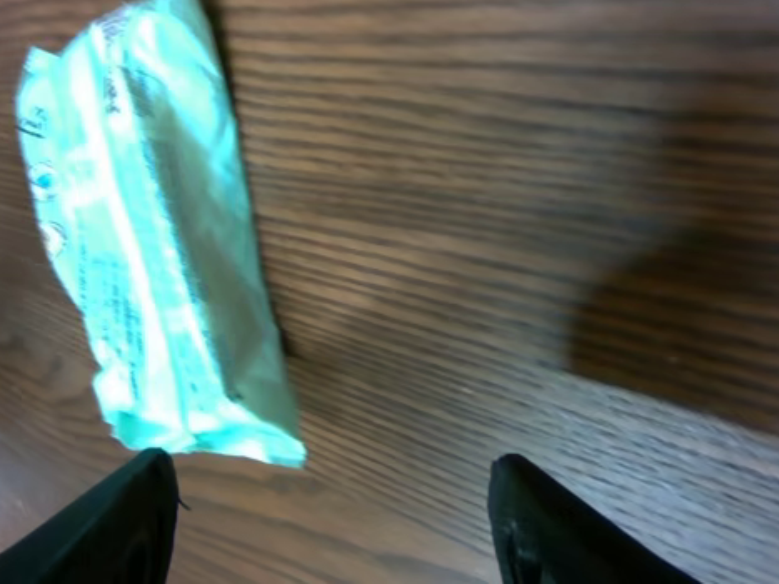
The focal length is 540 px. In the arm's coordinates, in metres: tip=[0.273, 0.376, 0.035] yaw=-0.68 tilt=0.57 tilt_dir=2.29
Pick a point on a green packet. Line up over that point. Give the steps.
Green packet: at (125, 115)
Going straight down, the gripper lands at: (437, 374)
Error right in the picture ~ -0.073 m
Error up in the picture ~ 0.059 m
Picture right, in the arm's axes = (cos(yaw), sin(yaw)) = (cos(-0.68), sin(-0.68)) = (0.778, -0.629)
Picture up, in the arm's axes = (-sin(yaw), cos(yaw)) = (0.629, 0.778)
Move = error right * picture right + error up * picture up = -0.073 * (0.778, -0.629) + 0.059 * (0.629, 0.778) = (-0.020, 0.092) m
New position = tip + move = (0.273, 0.376) + (-0.020, 0.092) = (0.253, 0.468) m
Length of the move = sqrt((-0.020)**2 + 0.092**2) = 0.094 m
Lined up before moving (within 0.02 m)? 0.094 >= 0.02, so no
